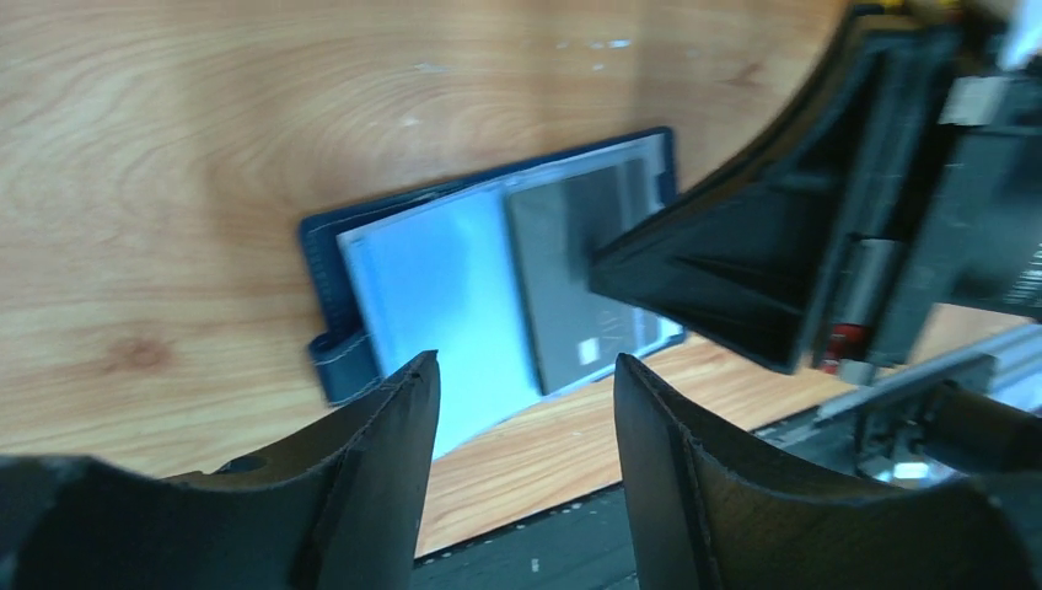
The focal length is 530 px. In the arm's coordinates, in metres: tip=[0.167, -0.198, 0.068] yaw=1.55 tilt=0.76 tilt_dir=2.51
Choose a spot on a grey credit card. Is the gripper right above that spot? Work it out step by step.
Grey credit card: pixel (573, 212)
Spot straight below the gripper: (456, 311)
Offset right in the image ≈ 0.049 m
Offset up in the image ≈ 0.034 m
Image right, in the arm's axes = (cos(yaw), sin(yaw)) = (cos(1.55), sin(1.55)) = (0.021, 1.000)
Image up, in the arm's axes = (-sin(yaw), cos(yaw)) = (-1.000, 0.021)
Move = offset right · image right + offset up · image up = 0.049 · (0.021, 1.000) + 0.034 · (-1.000, 0.021) = (-0.033, 0.050) m
Goal = tip + move = (0.167, -0.198) + (-0.033, 0.050) = (0.134, -0.148) m
Distance to move = √((-0.033)² + 0.050²) = 0.060 m
Lined up (within 0.02 m)? 0.060 ≥ 0.02, so no
